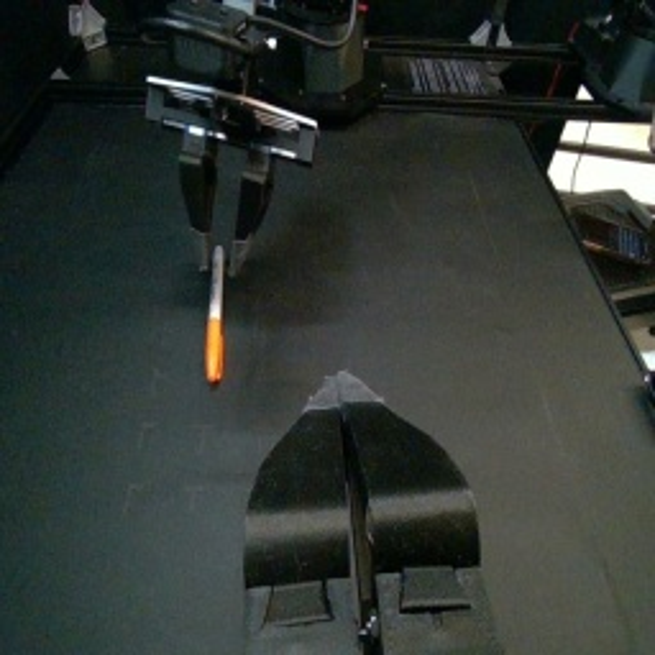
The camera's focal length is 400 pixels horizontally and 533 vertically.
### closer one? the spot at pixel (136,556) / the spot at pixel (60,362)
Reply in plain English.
Pretty sure it's the spot at pixel (136,556).

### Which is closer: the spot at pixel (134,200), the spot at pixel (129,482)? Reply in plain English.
The spot at pixel (129,482) is closer.

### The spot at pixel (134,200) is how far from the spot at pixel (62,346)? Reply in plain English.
The distance is about 18cm.

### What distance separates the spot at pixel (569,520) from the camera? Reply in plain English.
Roughly 32cm from the viewpoint.

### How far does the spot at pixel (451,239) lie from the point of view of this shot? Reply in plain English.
Estimated at 49cm.

